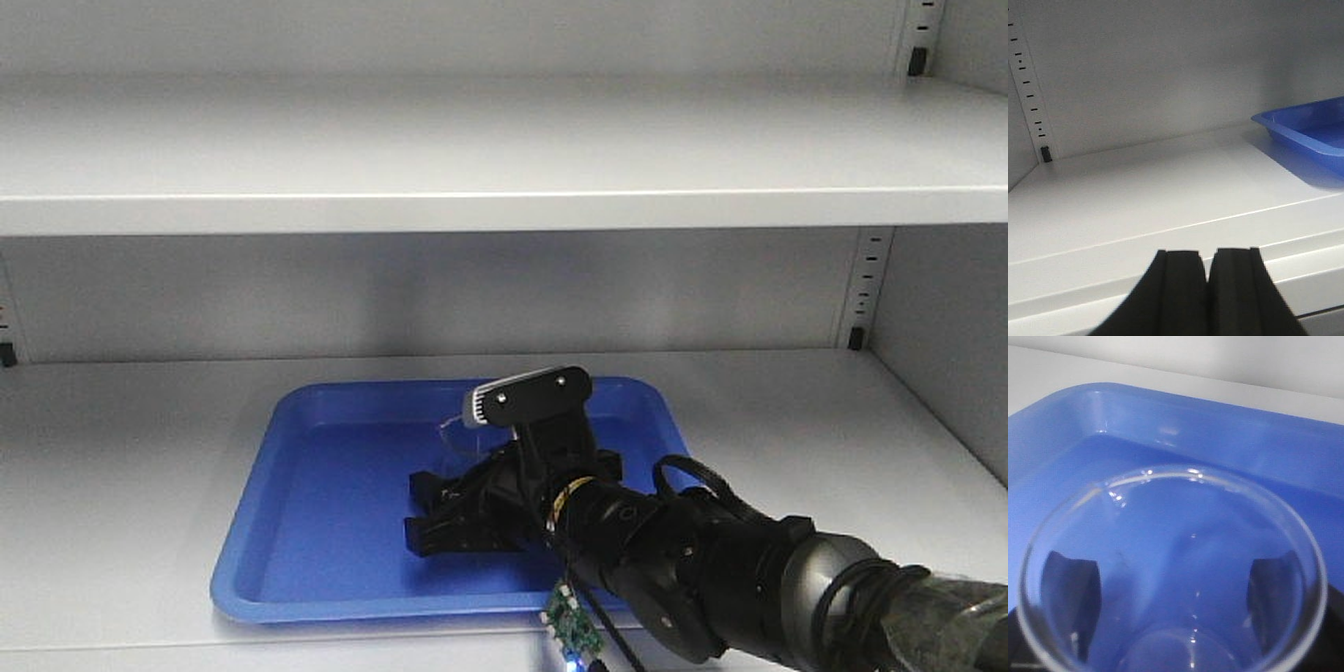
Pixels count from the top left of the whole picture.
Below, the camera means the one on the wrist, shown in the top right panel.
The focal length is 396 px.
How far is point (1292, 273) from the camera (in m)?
0.221
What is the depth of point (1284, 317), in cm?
8.2
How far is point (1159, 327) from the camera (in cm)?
7.9
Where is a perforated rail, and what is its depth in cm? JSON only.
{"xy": [1027, 81], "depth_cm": 57.0}
